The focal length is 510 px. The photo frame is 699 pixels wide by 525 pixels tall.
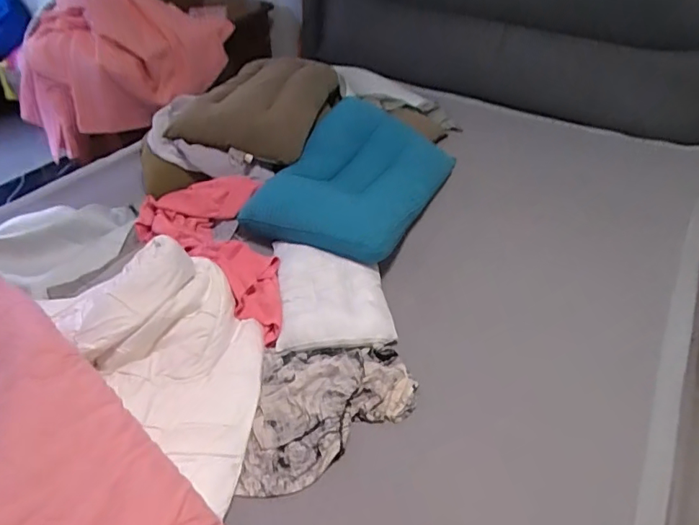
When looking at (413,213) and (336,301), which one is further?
(413,213)

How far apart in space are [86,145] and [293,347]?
142.7cm

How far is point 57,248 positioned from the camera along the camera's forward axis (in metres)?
1.319

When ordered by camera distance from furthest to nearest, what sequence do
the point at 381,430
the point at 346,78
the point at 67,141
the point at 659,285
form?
the point at 67,141 → the point at 346,78 → the point at 659,285 → the point at 381,430

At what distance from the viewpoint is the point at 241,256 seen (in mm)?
1219

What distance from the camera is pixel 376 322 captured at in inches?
43.58

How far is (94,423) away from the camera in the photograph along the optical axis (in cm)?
79.0

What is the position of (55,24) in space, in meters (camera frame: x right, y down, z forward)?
(-0.984, -0.796, 1.702)

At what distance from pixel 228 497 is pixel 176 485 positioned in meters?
0.109

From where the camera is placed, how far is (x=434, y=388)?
1.036 metres

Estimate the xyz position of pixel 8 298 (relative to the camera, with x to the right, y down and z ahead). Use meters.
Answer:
(-0.686, 0.073, 1.022)

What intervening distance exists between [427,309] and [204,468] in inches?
22.80

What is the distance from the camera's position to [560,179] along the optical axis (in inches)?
63.44

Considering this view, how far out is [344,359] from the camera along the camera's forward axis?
105.9cm

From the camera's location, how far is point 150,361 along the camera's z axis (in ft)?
3.265

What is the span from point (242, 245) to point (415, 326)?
0.460 meters

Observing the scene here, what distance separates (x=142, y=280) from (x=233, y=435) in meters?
0.359

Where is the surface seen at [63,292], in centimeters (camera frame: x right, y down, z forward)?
(-64.9, 6.8, 115.1)

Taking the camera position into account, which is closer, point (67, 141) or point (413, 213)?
point (413, 213)

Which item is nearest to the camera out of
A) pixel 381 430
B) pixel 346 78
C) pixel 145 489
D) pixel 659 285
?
pixel 145 489

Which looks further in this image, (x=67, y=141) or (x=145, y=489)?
(x=67, y=141)

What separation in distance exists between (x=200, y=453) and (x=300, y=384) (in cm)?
22.8

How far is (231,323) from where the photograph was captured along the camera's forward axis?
109.6 centimetres
